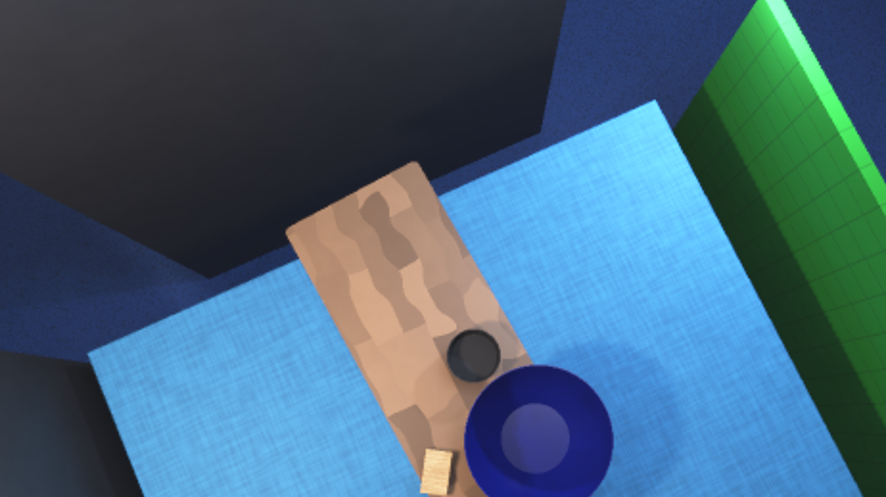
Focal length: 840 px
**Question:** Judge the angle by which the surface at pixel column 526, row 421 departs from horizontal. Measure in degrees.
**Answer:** 0

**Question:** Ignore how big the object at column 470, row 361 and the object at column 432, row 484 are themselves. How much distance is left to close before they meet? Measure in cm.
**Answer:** 10

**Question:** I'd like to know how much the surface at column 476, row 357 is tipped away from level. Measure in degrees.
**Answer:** 0

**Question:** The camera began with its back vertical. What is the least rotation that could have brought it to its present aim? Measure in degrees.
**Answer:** 78

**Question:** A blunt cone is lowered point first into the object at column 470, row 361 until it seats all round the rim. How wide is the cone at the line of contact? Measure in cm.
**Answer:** 7

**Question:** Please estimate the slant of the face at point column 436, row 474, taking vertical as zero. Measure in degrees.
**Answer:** 90

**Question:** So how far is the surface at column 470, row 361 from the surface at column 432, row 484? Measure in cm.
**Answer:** 17

